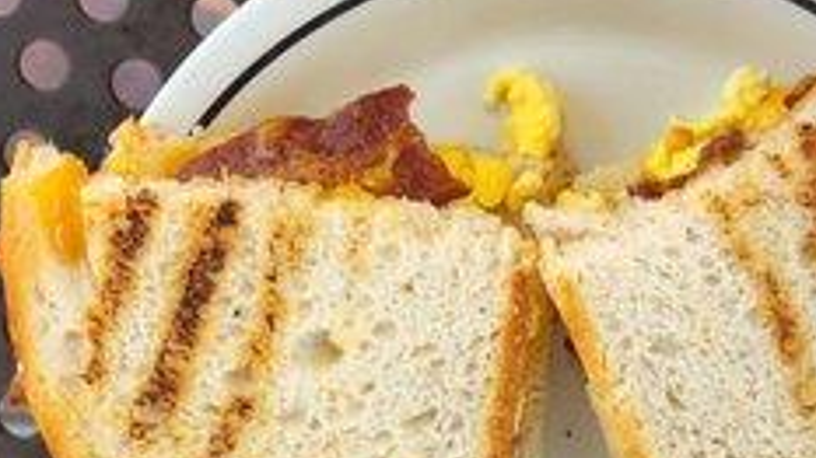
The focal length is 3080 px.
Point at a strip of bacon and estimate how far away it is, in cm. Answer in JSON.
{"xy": [341, 152], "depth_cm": 51.7}
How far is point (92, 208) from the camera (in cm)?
51.2
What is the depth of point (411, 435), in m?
0.512
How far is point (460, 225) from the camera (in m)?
0.510
